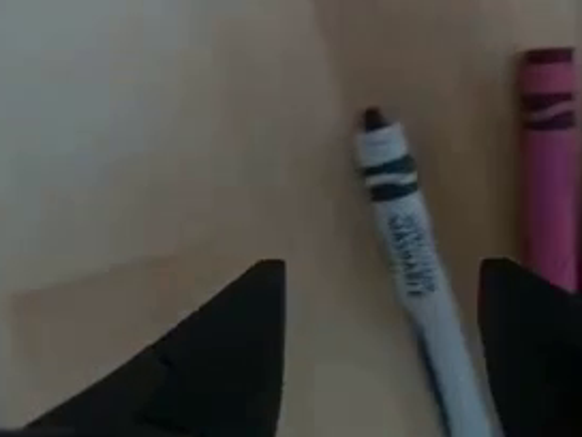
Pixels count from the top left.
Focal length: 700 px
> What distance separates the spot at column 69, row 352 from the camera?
approximately 125 mm
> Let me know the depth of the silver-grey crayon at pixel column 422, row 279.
approximately 120 mm
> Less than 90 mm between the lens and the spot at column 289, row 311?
no
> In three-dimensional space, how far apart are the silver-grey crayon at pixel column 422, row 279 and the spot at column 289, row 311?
approximately 24 mm
